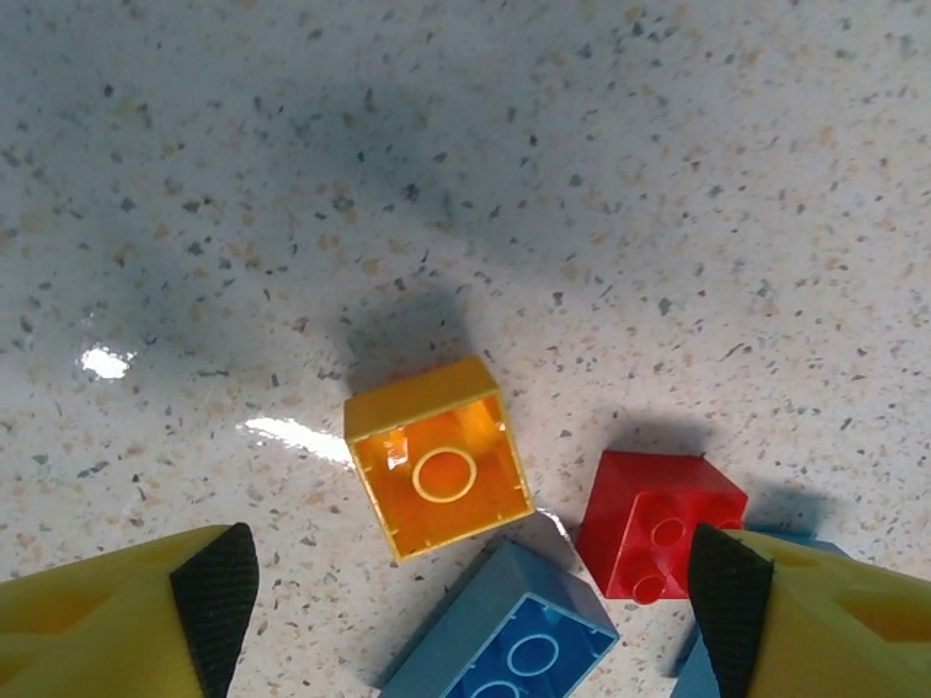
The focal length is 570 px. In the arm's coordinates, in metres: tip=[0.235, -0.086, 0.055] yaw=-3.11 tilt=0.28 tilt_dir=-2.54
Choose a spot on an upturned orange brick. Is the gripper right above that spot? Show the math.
Upturned orange brick: at (437, 460)
Going straight down, the gripper lands at: (443, 472)
Offset right in the image ≈ -0.001 m
Offset up in the image ≈ 0.001 m
Image right, in the arm's axes = (cos(yaw), sin(yaw)) = (cos(-3.11), sin(-3.11)) = (-1.000, -0.032)
Image up, in the arm's axes = (-sin(yaw), cos(yaw)) = (0.032, -1.000)
Move = offset right · image right + offset up · image up = -0.001 · (-1.000, -0.032) + 0.001 · (0.032, -1.000) = (0.001, -0.001) m
Goal = tip + move = (0.235, -0.086) + (0.001, -0.001) = (0.236, -0.087) m
Length of the move = √(0.001² + (-0.001)²) = 0.001 m
Lined up (within 0.02 m)? 0.001 < 0.02, so yes
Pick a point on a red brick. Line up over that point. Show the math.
Red brick: at (664, 524)
Going straight down, the gripper lands at: (443, 472)
Offset right in the image ≈ 0.052 m
Offset up in the image ≈ -0.021 m
Image right, in the arm's axes = (cos(yaw), sin(yaw)) = (cos(-3.11), sin(-3.11)) = (-1.000, -0.032)
Image up, in the arm's axes = (-sin(yaw), cos(yaw)) = (0.032, -1.000)
Move = offset right · image right + offset up · image up = 0.052 · (-1.000, -0.032) + (-0.021) · (0.032, -1.000) = (-0.053, 0.019) m
Goal = tip + move = (0.235, -0.086) + (-0.053, 0.019) = (0.182, -0.067) m
Length of the move = √((-0.053)² + 0.019²) = 0.056 m
Lined up to begin with (within 0.02 m)? 0.056 ≥ 0.02, so no
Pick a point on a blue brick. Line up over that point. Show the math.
Blue brick: at (502, 640)
Going straight down, the gripper lands at: (443, 472)
Offset right in the image ≈ 0.014 m
Offset up in the image ≈ -0.047 m
Image right, in the arm's axes = (cos(yaw), sin(yaw)) = (cos(-3.11), sin(-3.11)) = (-1.000, -0.032)
Image up, in the arm's axes = (-sin(yaw), cos(yaw)) = (0.032, -1.000)
Move = offset right · image right + offset up · image up = 0.014 · (-1.000, -0.032) + (-0.047) · (0.032, -1.000) = (-0.016, 0.047) m
Goal = tip + move = (0.235, -0.086) + (-0.016, 0.047) = (0.219, -0.039) m
Length of the move = √((-0.016)² + 0.047²) = 0.050 m
Lined up to begin with (within 0.02 m)? 0.050 ≥ 0.02, so no
